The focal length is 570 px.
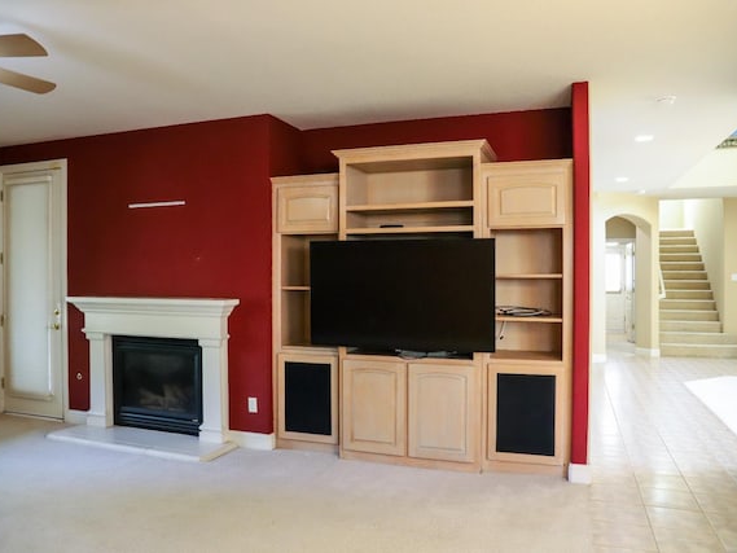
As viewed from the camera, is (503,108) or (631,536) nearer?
(631,536)

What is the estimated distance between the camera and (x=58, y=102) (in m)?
4.07

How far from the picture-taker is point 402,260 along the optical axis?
4.01 m

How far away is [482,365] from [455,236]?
3.42 ft

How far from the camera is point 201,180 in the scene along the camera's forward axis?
15.3 ft

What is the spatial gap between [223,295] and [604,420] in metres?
3.67

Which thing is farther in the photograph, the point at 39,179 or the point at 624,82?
the point at 39,179

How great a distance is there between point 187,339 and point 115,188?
5.11 feet

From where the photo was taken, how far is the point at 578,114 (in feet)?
12.5

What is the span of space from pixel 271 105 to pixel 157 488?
278cm

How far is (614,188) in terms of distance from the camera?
830 centimetres

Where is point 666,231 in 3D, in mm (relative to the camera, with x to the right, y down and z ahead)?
(6171, -940, 11935)

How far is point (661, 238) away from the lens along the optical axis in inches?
464

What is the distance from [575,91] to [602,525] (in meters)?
2.68

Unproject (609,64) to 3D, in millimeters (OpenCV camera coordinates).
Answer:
(1434, -1265, 3421)

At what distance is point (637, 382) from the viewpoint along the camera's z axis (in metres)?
7.13

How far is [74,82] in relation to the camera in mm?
3625

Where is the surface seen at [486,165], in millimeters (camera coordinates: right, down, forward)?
(817, -773, 3966)

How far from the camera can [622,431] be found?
4985mm

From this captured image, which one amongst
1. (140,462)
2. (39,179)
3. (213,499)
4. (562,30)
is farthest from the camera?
(39,179)

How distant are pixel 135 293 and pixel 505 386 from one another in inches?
127

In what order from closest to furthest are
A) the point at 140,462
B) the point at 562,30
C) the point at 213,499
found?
the point at 562,30
the point at 213,499
the point at 140,462

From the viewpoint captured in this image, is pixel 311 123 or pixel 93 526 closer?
pixel 93 526
